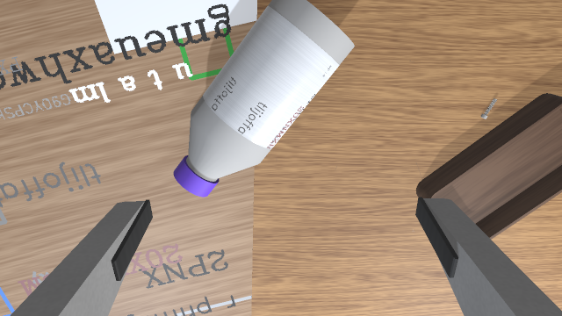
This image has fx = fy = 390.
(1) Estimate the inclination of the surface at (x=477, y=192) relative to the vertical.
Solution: Roughly 90 degrees
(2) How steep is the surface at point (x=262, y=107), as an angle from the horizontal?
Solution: Roughly 4 degrees
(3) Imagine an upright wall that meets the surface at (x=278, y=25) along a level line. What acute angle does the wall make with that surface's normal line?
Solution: Roughly 40 degrees
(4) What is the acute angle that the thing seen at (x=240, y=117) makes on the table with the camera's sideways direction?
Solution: Roughly 52 degrees
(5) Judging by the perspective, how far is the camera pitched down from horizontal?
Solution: Roughly 68 degrees
